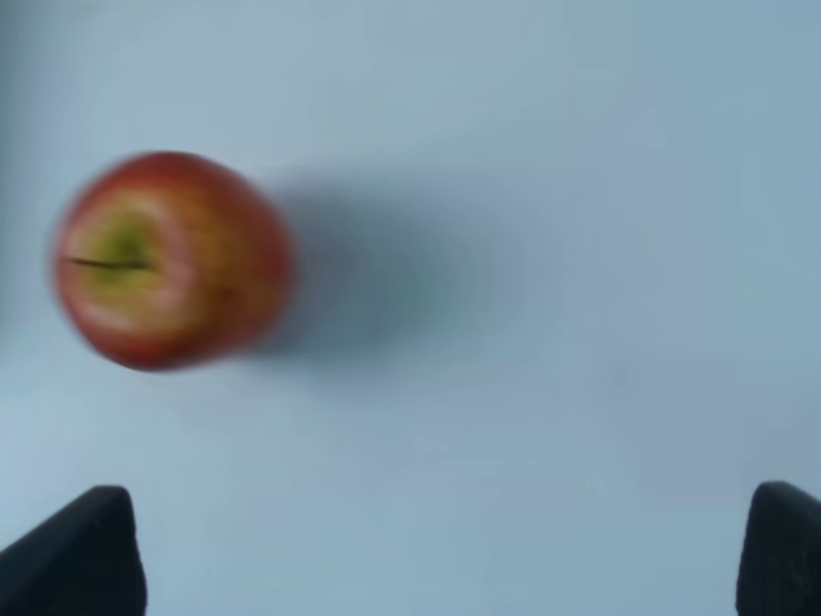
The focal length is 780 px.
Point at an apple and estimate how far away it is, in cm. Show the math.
Position in the image: (175, 268)
Edges: (67, 312), (272, 209)
Size in pixels = sqrt((272 - 67)^2 + (312 - 209)^2) = 229 px
True size: about 7.7 cm
Depth = focal length * true size / size in pixels = 780 * 7.7 / 229 = 26.2 cm
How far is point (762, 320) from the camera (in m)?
0.301
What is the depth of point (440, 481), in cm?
31.6
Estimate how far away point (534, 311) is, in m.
0.314
